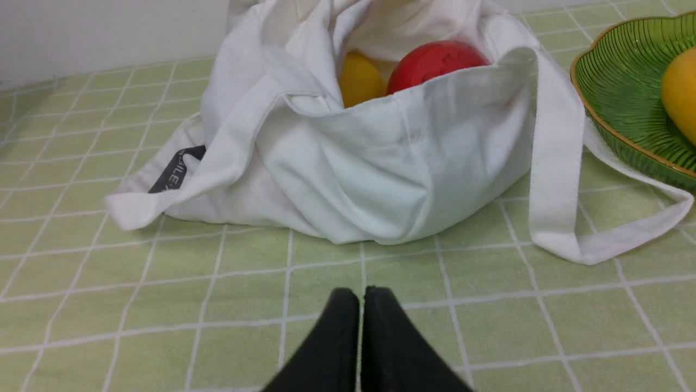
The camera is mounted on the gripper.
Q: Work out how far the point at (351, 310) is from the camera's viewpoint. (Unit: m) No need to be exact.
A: Maybe 0.10 m.
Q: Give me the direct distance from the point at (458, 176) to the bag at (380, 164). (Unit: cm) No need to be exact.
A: Around 5 cm.
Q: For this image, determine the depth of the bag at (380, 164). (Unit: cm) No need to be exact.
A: Approximately 26 cm.
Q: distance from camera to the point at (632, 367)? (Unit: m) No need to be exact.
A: Somewhere near 0.25 m.
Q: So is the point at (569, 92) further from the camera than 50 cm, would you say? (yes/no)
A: no
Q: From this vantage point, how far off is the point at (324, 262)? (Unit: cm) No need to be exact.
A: 32 cm.
